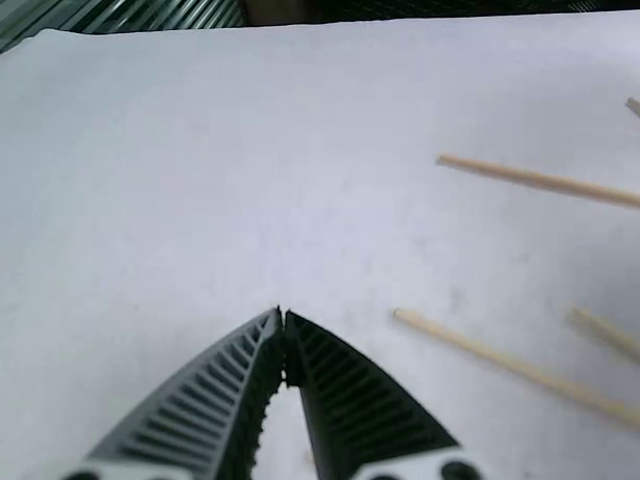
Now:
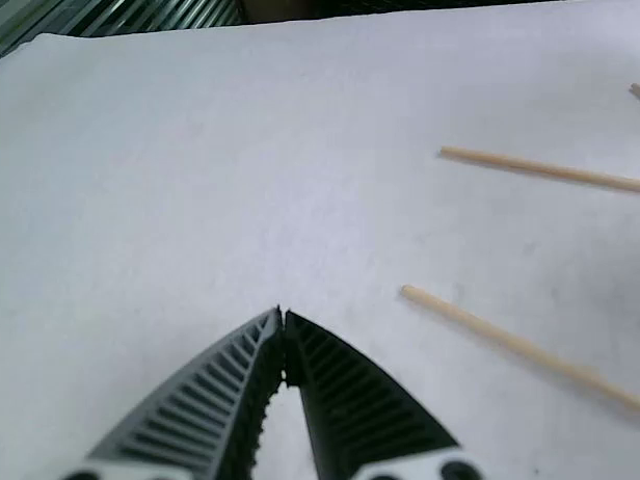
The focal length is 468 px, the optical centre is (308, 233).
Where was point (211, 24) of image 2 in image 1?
[212, 25]
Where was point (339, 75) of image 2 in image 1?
[341, 80]
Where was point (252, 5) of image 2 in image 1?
[255, 7]
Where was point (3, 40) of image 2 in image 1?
[5, 34]
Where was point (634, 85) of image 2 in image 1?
[630, 100]
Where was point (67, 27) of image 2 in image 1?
[69, 23]
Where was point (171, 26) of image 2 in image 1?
[173, 25]
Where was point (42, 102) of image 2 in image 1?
[43, 98]
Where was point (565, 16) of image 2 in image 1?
[566, 29]
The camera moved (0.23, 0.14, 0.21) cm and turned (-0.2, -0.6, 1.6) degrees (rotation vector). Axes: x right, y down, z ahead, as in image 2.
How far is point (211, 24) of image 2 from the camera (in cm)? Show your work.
In image 1: (212, 25)
Lens distortion: small
Corrected for the turn = (212, 25) rotated by (0.2, 0.6, -1.6) degrees = (211, 26)
Shift in y = 26 - 24 = 2 px, too small to triangulate
Depth ~ 96.5 cm
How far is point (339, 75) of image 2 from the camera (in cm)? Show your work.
In image 1: (341, 80)
Lens distortion: small
Corrected for the turn = (341, 80) rotated by (0.2, 0.6, -1.6) degrees = (342, 77)
Shift in x = 342 - 339 = 3 px, too small to triangulate
Depth ~ 37.9 cm
